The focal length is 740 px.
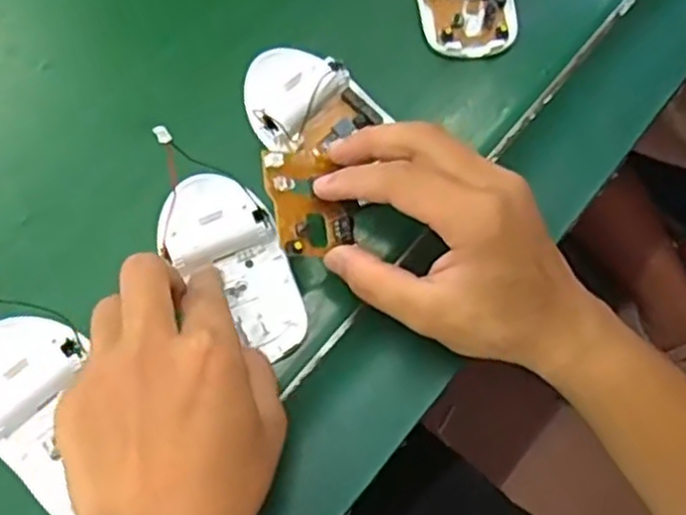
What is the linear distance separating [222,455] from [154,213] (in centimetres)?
14.8

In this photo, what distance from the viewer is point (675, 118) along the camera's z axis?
2.471ft

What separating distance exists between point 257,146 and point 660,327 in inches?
31.16

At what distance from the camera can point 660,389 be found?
1.086 feet

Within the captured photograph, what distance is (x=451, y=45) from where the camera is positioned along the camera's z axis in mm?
405

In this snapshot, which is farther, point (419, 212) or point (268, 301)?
point (268, 301)

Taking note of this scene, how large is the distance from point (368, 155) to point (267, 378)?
10.9 centimetres

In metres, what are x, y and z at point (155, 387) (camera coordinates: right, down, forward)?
(-0.068, 0.047, 0.270)

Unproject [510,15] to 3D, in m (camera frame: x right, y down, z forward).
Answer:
(0.094, -0.136, 0.412)

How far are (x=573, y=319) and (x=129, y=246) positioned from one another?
0.213m

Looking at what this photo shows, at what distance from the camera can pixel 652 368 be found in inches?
13.02

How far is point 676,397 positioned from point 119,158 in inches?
11.66

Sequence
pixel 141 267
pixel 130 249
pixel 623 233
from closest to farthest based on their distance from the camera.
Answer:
pixel 141 267
pixel 130 249
pixel 623 233

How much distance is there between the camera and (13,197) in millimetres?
378

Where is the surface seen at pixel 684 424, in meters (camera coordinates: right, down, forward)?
(0.155, 0.076, 0.334)

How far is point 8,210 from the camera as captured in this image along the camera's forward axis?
0.376m

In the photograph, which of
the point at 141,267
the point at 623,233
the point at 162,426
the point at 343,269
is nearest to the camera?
the point at 162,426

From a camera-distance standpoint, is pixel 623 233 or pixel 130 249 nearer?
pixel 130 249

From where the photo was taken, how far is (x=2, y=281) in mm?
363

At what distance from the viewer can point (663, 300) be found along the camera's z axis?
98.3 centimetres

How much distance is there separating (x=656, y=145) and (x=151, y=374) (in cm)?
67.3

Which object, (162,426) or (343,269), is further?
(343,269)

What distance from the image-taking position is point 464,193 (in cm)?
29.8
